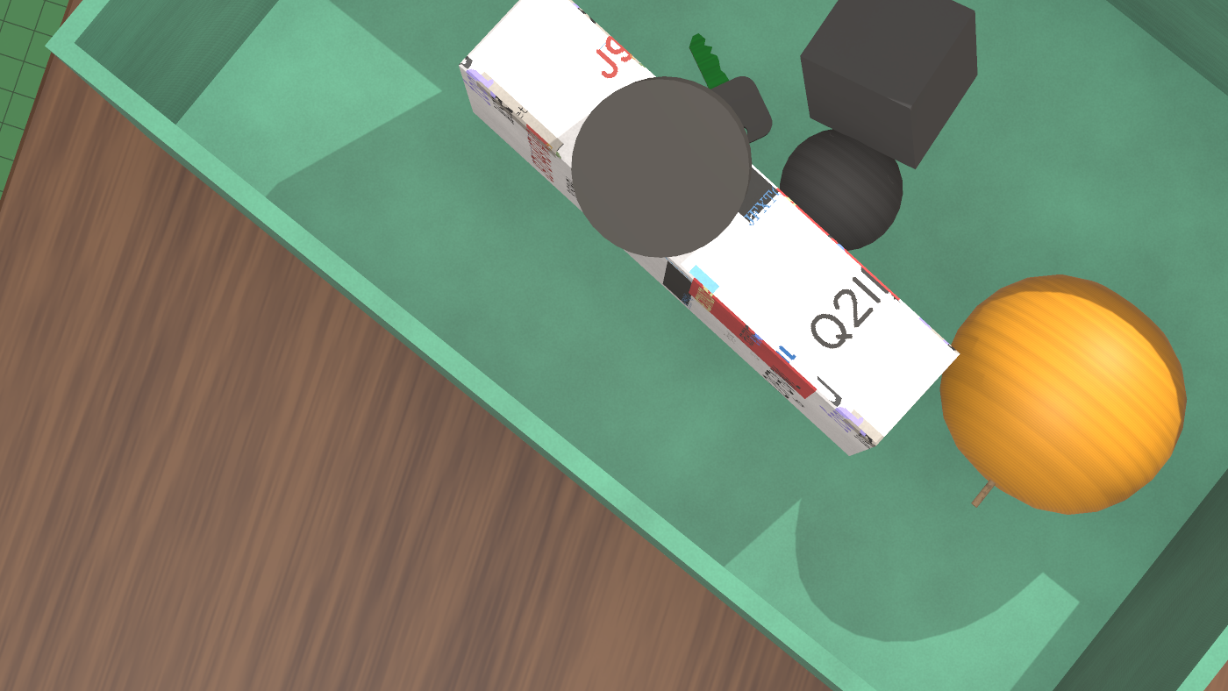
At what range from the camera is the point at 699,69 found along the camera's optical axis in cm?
93.5

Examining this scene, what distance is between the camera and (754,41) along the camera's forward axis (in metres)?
0.936

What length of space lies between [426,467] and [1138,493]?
0.826 feet

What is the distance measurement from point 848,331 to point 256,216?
0.196m

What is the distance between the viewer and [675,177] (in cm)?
81.0

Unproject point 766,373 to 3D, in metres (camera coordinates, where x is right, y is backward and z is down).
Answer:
(0.053, -0.908, 0.010)

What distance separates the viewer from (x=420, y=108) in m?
0.934

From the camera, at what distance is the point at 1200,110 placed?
0.935m

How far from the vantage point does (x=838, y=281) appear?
2.743 feet

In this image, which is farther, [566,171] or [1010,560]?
[1010,560]

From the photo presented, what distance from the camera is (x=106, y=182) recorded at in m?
0.935

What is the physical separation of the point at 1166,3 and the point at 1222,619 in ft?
0.775

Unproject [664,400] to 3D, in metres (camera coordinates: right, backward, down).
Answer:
(0.018, -0.926, 0.019)

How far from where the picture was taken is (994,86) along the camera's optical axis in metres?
0.935

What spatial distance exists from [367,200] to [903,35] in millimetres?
202
